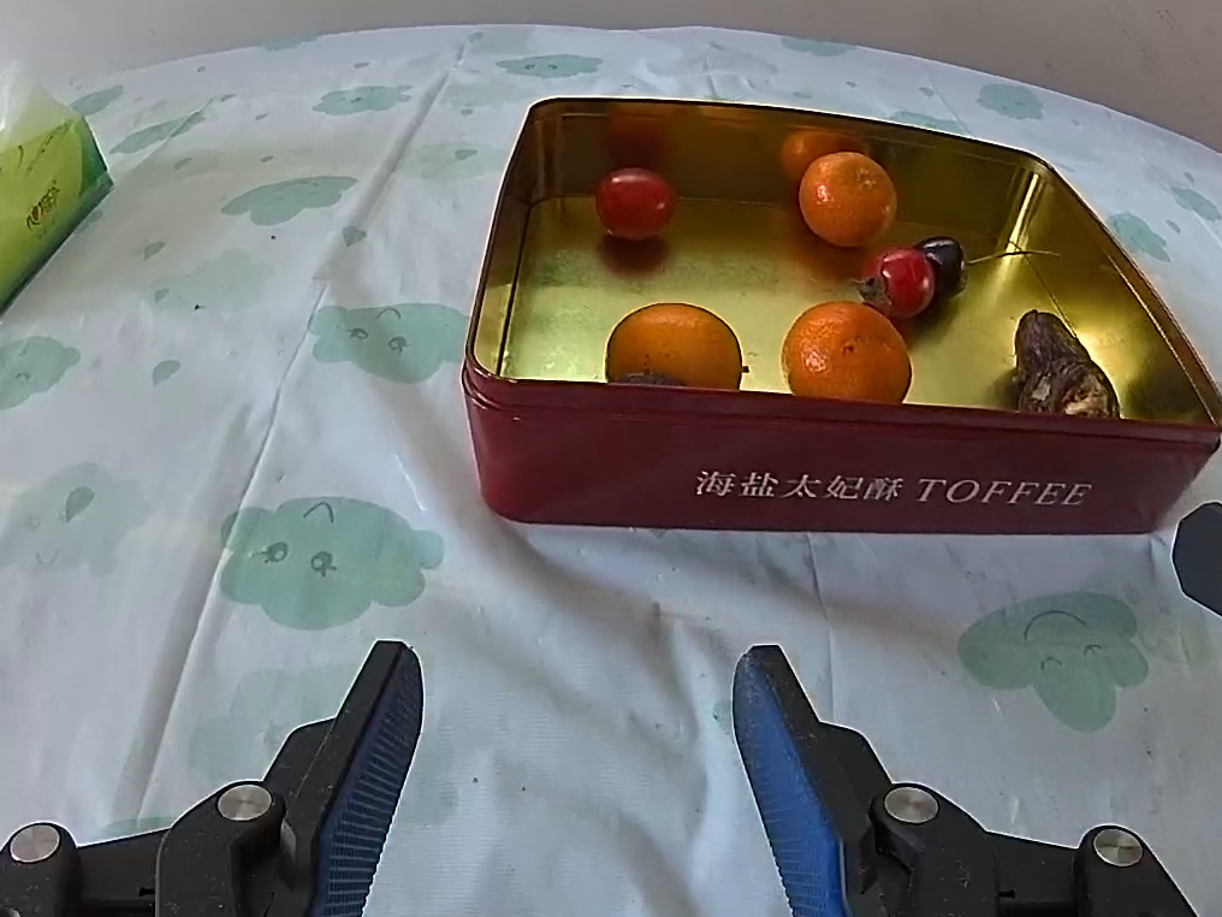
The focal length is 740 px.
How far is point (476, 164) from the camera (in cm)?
34.7
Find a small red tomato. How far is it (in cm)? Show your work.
Location: (633, 197)
Edge pixels: (595, 203), (675, 203)
Span in the image = 675 - 595 = 80 px
Actual span: about 3.2 cm
Distance = focal length * actual span / span in the image = 740 * 3.2 / 80 = 29.6 cm
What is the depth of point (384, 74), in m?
0.440
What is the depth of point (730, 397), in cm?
16.7
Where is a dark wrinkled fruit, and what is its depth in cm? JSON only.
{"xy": [1061, 377], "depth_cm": 20.6}
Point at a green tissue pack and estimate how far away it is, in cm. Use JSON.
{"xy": [25, 176], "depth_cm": 28.7}
